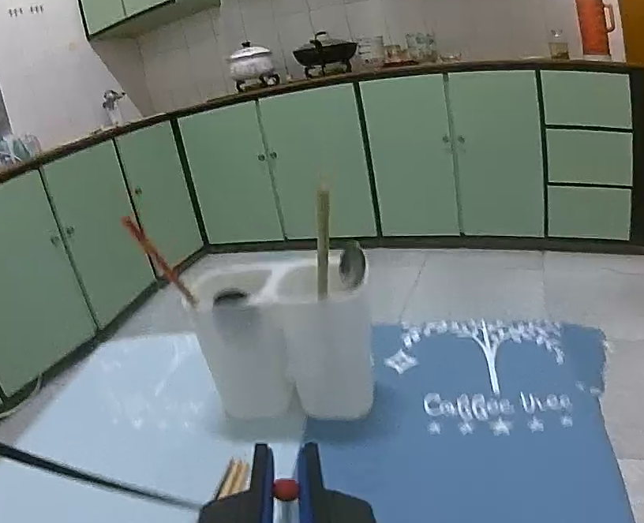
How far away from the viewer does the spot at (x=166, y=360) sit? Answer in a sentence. The spot at (x=166, y=360) lies at roughly 54.6 cm from the camera.
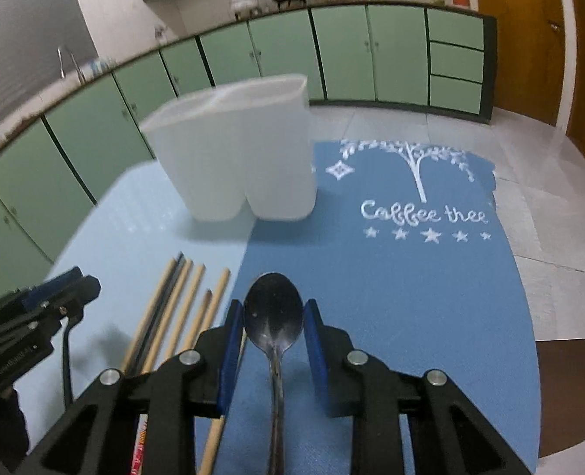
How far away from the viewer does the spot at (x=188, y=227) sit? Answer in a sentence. The spot at (x=188, y=227) lies at roughly 28.2 cm from the camera.
